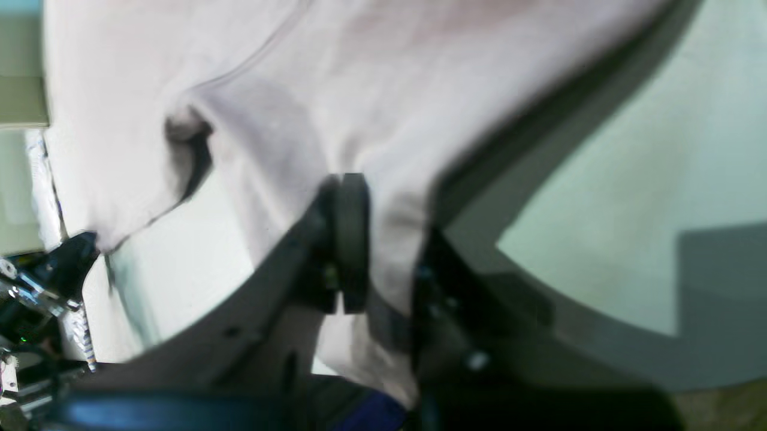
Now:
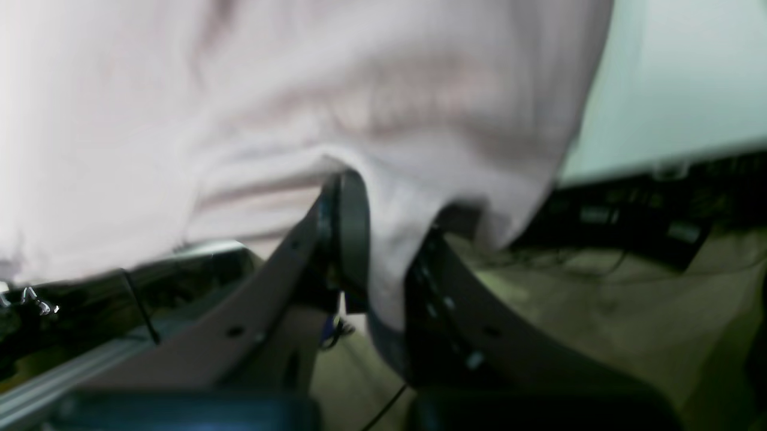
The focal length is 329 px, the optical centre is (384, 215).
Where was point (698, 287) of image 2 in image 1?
out of view
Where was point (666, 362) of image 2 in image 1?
out of view
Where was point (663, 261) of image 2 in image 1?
out of view
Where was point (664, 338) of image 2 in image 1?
out of view
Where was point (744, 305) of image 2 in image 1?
out of view
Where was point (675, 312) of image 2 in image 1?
out of view
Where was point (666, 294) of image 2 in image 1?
out of view
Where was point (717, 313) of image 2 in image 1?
out of view
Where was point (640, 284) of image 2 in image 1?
out of view
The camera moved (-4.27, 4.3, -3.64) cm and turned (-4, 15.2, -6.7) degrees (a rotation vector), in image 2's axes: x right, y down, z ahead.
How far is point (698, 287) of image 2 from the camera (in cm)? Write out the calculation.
In image 1: out of view, so can't triangulate
Depth ≈ 70.4 cm
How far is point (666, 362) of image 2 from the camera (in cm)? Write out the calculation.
In image 1: out of view, so can't triangulate
Depth ≈ 75.7 cm
